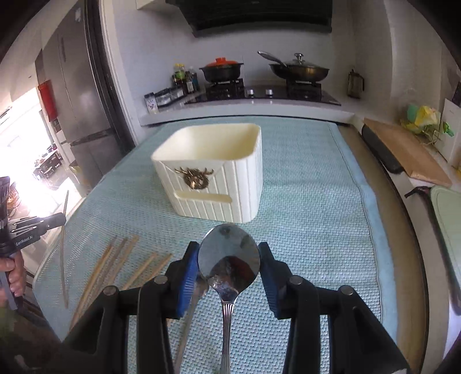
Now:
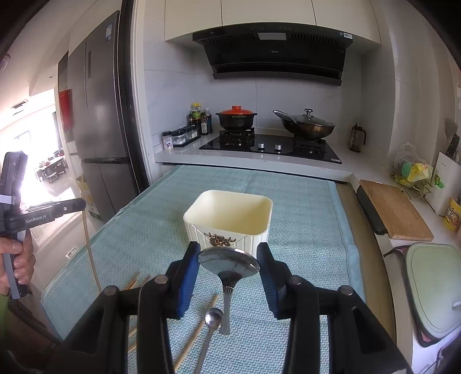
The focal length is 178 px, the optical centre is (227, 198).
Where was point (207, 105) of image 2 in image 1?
[191, 64]
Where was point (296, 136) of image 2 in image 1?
[288, 82]
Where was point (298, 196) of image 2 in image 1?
[296, 136]
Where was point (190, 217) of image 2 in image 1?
[160, 155]
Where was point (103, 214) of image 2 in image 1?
hidden
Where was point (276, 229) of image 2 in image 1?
[272, 169]
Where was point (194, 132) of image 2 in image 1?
[180, 91]
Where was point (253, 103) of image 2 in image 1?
[239, 55]
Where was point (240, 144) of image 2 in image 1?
[228, 95]
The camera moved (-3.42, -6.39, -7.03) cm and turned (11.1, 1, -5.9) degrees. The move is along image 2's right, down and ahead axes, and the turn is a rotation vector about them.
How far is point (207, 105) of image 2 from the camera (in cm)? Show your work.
Same point in image 1: (191, 64)
Lens distortion: too large to triangulate
Depth by eye ≈ 124.2 cm
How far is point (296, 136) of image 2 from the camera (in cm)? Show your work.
Same point in image 1: (288, 82)
Lens distortion: too large to triangulate
Depth by eye ≈ 88.0 cm
